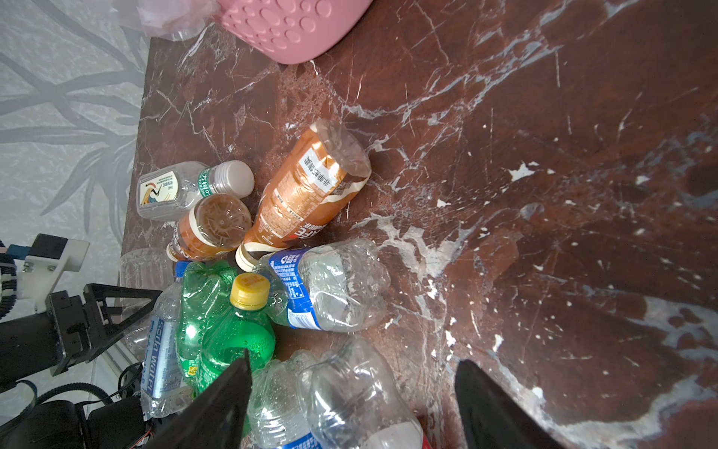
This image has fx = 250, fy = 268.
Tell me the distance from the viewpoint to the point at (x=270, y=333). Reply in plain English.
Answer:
In this image, the depth of the point at (x=270, y=333) is roughly 23.5 cm.
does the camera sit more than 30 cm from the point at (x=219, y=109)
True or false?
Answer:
true
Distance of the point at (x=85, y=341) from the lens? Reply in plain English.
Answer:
The depth of the point at (x=85, y=341) is 26.6 cm.
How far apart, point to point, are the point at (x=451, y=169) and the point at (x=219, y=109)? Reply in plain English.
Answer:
The distance of the point at (x=451, y=169) from the point at (x=219, y=109) is about 34.0 cm.
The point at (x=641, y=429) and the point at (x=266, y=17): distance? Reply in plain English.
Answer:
The distance of the point at (x=641, y=429) from the point at (x=266, y=17) is about 34.2 cm.
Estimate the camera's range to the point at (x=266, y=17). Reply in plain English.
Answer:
The point at (x=266, y=17) appears at a camera distance of 21.1 cm.
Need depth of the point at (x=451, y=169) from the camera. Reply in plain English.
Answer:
The estimated depth of the point at (x=451, y=169) from the camera is 18.0 cm.
